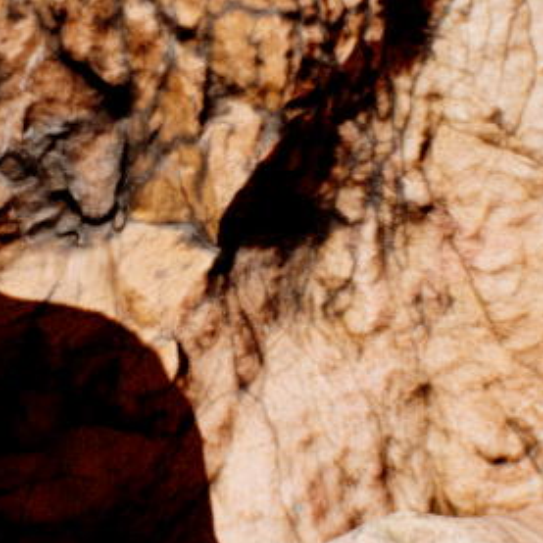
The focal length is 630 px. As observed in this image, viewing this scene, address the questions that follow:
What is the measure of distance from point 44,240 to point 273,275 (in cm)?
635

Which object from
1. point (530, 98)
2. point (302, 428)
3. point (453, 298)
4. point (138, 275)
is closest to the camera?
point (302, 428)

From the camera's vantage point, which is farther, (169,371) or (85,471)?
(169,371)

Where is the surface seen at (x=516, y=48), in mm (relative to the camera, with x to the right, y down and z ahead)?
(6297, -5939, 17221)

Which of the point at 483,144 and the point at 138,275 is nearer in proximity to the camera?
the point at 138,275

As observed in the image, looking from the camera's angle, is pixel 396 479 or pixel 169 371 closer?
pixel 169 371

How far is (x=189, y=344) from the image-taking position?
45.8 feet

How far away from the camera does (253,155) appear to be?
14779 millimetres

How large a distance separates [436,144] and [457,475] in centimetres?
793

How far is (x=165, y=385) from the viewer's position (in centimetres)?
1333

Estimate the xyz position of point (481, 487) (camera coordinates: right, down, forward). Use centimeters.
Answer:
(447, 469, 1526)

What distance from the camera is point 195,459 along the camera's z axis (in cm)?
1287

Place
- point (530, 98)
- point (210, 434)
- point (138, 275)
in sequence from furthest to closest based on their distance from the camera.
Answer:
point (530, 98)
point (138, 275)
point (210, 434)

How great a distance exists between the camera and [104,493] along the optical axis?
11953mm

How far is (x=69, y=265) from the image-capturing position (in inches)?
627

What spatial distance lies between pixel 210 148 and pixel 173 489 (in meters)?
7.64

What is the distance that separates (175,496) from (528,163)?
12105mm

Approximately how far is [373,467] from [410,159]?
24.4 ft

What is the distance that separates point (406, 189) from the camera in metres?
16.2

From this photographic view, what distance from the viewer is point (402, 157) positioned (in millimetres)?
16387

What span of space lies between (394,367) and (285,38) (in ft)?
26.4

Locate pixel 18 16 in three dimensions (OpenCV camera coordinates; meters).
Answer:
(-6.70, -6.75, 15.29)

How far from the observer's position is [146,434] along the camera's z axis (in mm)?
12661
